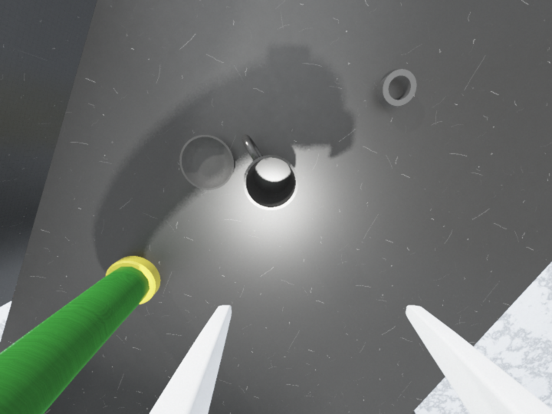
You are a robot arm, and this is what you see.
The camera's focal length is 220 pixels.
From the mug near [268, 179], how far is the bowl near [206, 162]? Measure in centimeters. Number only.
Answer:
10.4
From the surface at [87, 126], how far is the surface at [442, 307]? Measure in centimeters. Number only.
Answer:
70.4
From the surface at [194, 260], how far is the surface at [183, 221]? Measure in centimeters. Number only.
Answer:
7.6
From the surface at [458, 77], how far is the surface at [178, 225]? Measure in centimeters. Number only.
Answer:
50.3
